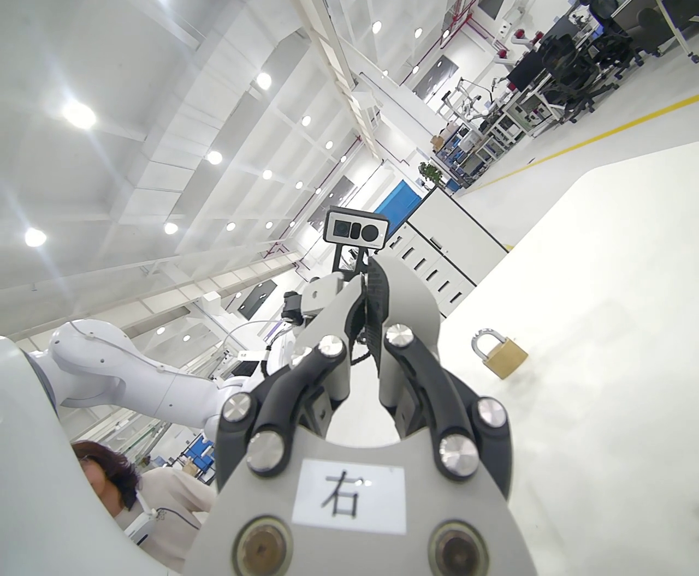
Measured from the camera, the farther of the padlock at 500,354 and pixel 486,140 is pixel 486,140.
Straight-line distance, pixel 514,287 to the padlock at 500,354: 0.172 metres.
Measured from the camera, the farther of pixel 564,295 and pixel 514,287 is pixel 514,287.
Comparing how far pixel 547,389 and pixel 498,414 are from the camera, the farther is pixel 547,389.
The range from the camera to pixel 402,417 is 0.086 metres.
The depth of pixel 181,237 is 4.012 metres.
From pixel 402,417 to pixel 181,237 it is 4.810 metres.
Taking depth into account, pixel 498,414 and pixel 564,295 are 0.334 metres apart.
